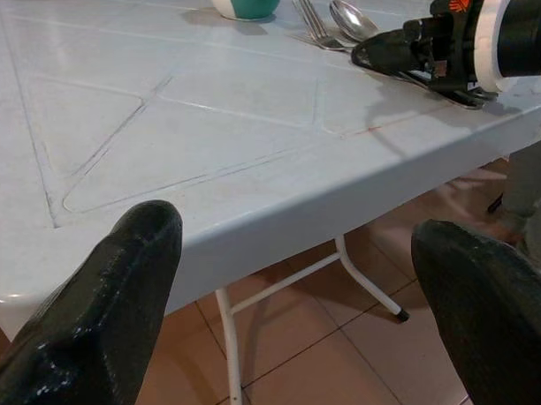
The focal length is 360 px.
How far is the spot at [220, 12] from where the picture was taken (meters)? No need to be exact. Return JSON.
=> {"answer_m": 0.38}
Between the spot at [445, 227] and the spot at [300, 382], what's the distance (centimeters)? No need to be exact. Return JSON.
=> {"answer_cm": 83}
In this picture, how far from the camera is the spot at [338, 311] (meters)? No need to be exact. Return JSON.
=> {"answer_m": 0.93}
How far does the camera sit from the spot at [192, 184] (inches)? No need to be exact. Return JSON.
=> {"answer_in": 7}
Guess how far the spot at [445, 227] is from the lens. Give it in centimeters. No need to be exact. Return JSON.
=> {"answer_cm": 9}
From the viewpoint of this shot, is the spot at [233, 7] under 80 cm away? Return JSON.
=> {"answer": true}
